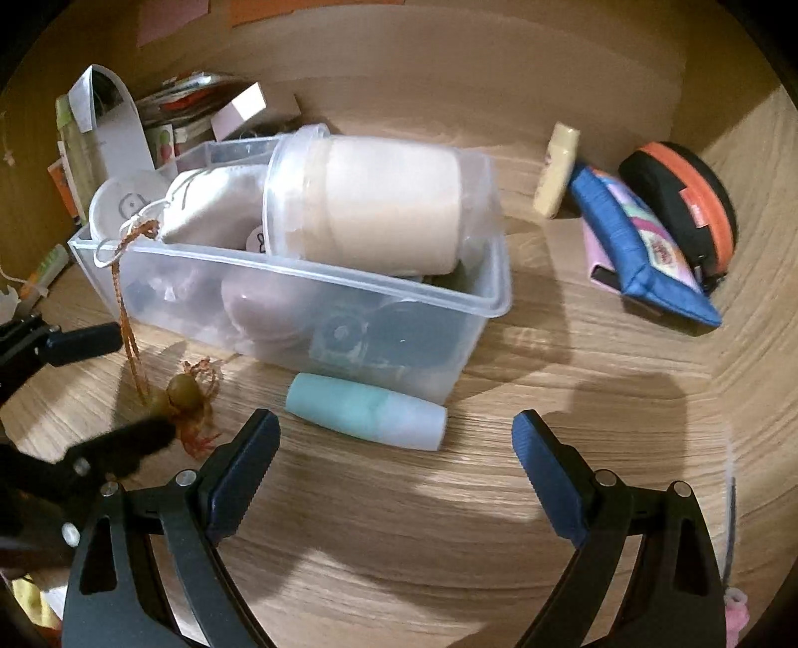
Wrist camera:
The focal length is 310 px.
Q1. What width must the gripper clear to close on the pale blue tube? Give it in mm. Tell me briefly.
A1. roughly 24 millimeters

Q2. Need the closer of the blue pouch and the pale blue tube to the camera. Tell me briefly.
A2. The pale blue tube, it seems.

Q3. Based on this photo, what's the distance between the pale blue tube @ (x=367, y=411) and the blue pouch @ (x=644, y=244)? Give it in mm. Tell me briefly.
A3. Estimated: 209 millimeters.

